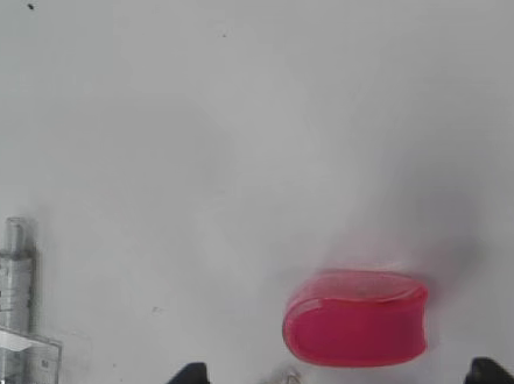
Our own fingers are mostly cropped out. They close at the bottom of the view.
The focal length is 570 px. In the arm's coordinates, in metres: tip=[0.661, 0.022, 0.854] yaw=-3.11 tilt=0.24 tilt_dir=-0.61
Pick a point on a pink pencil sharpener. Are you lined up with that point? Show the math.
Pink pencil sharpener: pixel (357, 318)
Spot straight below the gripper: (353, 323)
Offset right in the image ≈ 0.001 m
Offset up in the image ≈ 0.001 m
Image right, in the arm's axes = (cos(yaw), sin(yaw)) = (cos(-3.11), sin(-3.11)) = (-1.000, -0.032)
Image up, in the arm's axes = (-sin(yaw), cos(yaw)) = (0.032, -1.000)
Move = offset right * image right + offset up * image up = 0.001 * (-1.000, -0.032) + 0.001 * (0.032, -1.000) = (-0.001, -0.001) m
Goal = tip + move = (0.661, 0.022) + (-0.001, -0.001) = (0.660, 0.021) m
Distance to move = sqrt((-0.001)^2 + (-0.001)^2) = 0.001 m
Lined up (within 0.02 m)? 0.001 < 0.02, so yes
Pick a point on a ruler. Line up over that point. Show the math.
Ruler: pixel (11, 362)
Spot straight below the gripper: (353, 323)
Offset right in the image ≈ -0.119 m
Offset up in the image ≈ -0.031 m
Image right, in the arm's axes = (cos(yaw), sin(yaw)) = (cos(-3.11), sin(-3.11)) = (-1.000, -0.032)
Image up, in the arm's axes = (-sin(yaw), cos(yaw)) = (0.032, -1.000)
Move = offset right * image right + offset up * image up = -0.119 * (-1.000, -0.032) + (-0.031) * (0.032, -1.000) = (0.118, 0.035) m
Goal = tip + move = (0.661, 0.022) + (0.118, 0.035) = (0.779, 0.057) m
Distance to move = sqrt(0.118^2 + 0.035^2) = 0.123 m
Already lined up (within 0.02 m)? 0.123 >= 0.02, so no
